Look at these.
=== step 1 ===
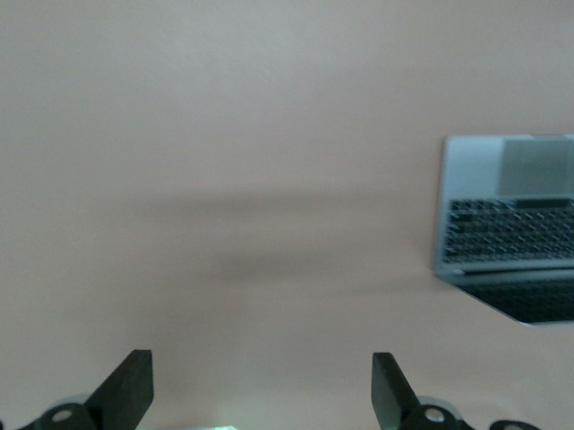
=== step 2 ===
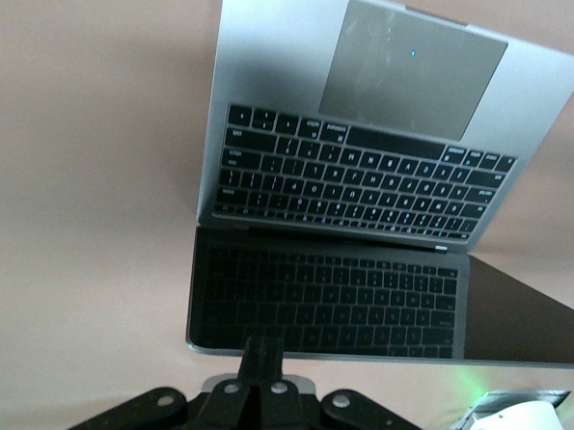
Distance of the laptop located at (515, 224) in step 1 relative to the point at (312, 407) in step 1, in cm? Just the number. 43.8
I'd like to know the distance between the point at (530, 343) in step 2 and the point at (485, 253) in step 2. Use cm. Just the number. 16.3
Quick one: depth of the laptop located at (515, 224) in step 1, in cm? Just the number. 55.9
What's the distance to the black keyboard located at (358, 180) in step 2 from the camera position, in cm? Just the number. 34.0
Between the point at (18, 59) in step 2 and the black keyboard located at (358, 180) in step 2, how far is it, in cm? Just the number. 27.3
